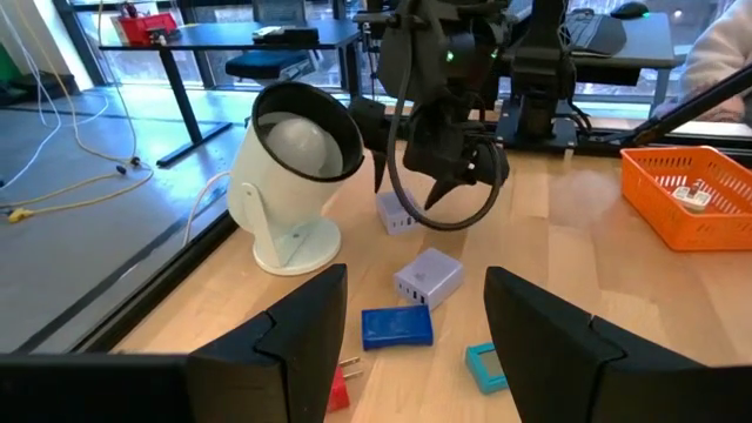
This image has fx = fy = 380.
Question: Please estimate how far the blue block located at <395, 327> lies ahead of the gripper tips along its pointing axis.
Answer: 0.185 metres

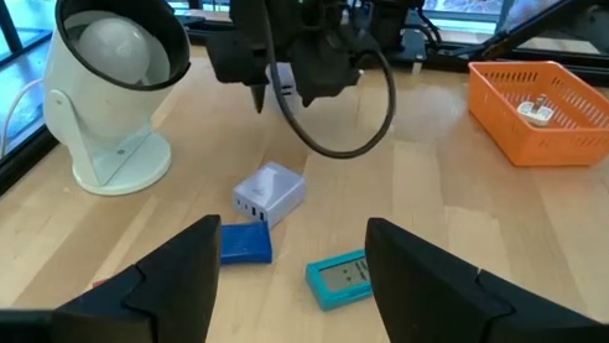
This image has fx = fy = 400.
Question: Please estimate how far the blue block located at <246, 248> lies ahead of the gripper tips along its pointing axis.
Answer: 0.189 metres

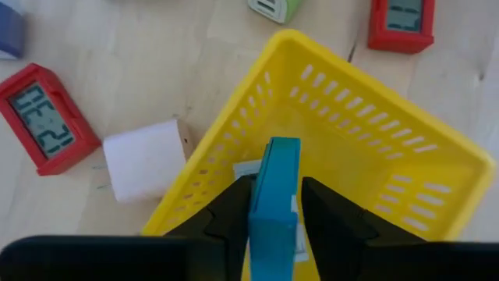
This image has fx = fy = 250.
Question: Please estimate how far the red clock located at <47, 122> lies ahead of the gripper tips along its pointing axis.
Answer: 0.052 metres

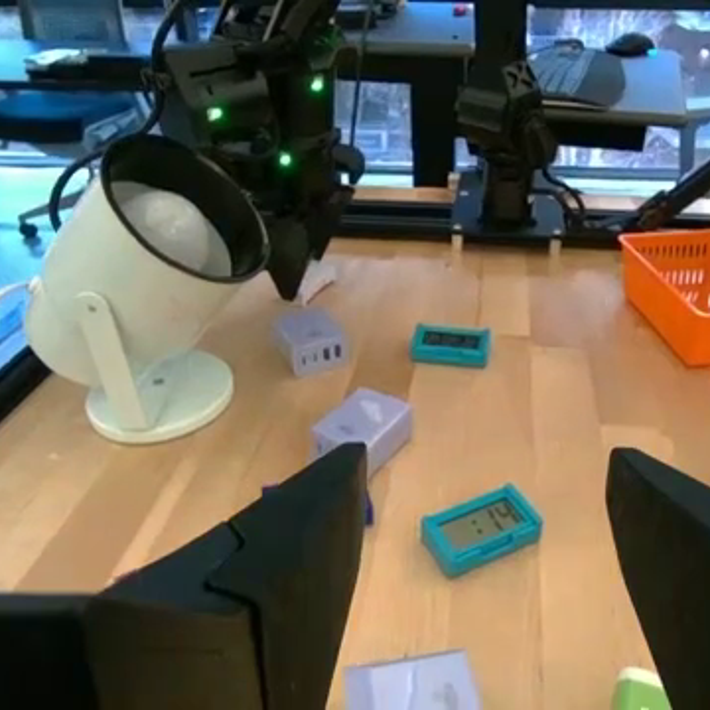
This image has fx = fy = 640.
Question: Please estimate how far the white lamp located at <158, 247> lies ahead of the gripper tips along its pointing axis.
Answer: 0.287 metres

